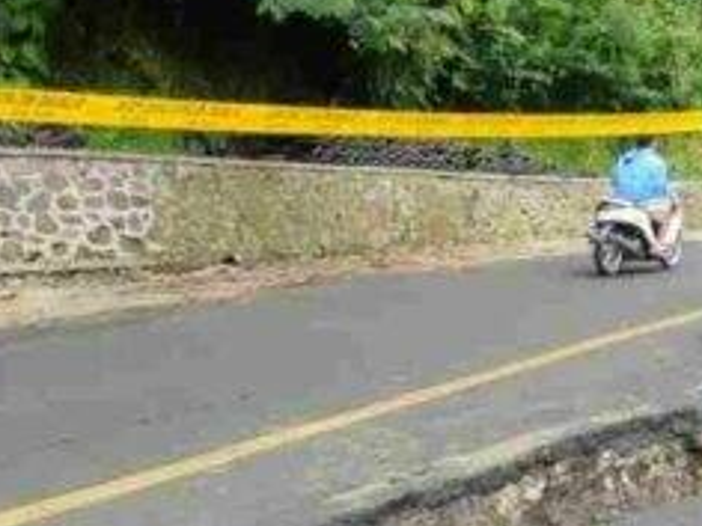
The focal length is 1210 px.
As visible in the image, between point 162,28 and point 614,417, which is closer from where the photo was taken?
point 614,417

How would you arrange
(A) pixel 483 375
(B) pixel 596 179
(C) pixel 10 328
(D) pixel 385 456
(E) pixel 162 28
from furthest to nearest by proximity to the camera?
1. (B) pixel 596 179
2. (E) pixel 162 28
3. (C) pixel 10 328
4. (A) pixel 483 375
5. (D) pixel 385 456

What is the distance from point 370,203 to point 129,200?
3.53 m

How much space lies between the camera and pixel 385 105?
13836 mm

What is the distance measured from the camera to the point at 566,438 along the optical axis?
5149 mm

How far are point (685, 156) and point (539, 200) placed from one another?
284 inches

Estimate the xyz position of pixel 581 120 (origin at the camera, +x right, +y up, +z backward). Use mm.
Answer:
(2963, 1817, -15475)

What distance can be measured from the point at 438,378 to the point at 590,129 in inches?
398

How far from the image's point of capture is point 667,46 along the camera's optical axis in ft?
65.9

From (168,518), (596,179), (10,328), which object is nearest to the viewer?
(168,518)

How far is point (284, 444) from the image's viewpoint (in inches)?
198

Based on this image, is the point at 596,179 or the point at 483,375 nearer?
the point at 483,375

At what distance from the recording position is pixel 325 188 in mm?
12822

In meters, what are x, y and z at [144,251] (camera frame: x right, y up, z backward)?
(-1.81, 0.09, -10.87)

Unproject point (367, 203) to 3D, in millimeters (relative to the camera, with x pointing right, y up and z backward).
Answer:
(197, 648, -13520)

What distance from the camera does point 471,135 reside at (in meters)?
14.3

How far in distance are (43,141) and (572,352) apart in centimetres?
523

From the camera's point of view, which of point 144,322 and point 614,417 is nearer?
point 614,417

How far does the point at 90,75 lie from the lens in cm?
1200

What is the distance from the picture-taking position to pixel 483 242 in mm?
15678

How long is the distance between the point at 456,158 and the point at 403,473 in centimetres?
1131

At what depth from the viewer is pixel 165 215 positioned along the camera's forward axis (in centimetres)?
1105

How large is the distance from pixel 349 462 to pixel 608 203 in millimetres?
7570
